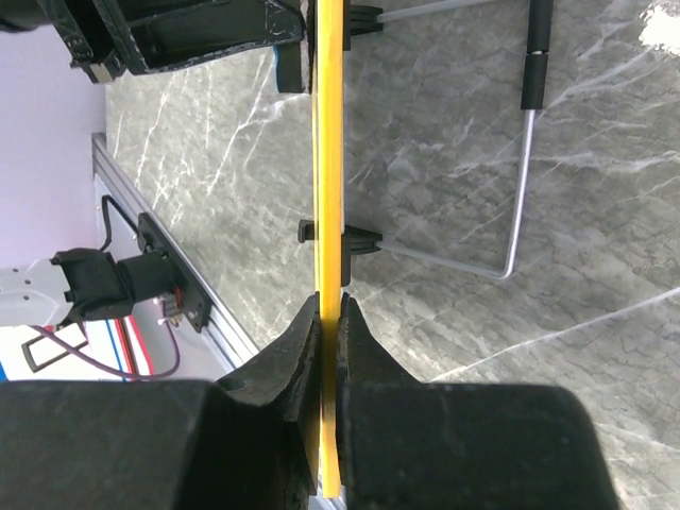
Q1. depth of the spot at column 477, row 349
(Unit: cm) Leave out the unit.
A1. 27.5

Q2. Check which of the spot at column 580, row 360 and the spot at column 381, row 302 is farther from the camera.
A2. spot at column 381, row 302

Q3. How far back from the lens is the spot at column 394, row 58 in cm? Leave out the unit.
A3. 26.5

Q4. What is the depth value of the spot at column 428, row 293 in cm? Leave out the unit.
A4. 29.3

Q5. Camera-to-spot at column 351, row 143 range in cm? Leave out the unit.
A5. 30.8

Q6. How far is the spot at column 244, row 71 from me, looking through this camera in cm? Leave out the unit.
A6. 37.5

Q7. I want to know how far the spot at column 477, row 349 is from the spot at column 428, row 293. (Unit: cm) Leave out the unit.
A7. 4.9

